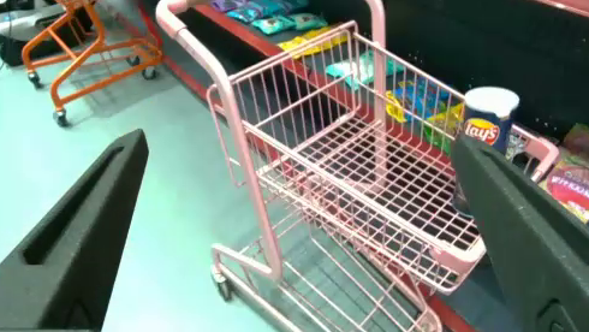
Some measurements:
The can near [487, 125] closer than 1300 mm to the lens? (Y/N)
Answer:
Y
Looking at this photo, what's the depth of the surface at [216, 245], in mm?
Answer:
1023 mm
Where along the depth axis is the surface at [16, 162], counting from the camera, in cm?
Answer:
156.9 cm
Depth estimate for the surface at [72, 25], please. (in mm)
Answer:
1959 mm
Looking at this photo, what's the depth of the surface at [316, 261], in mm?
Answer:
1230 mm
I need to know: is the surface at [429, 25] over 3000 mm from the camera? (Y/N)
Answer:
N
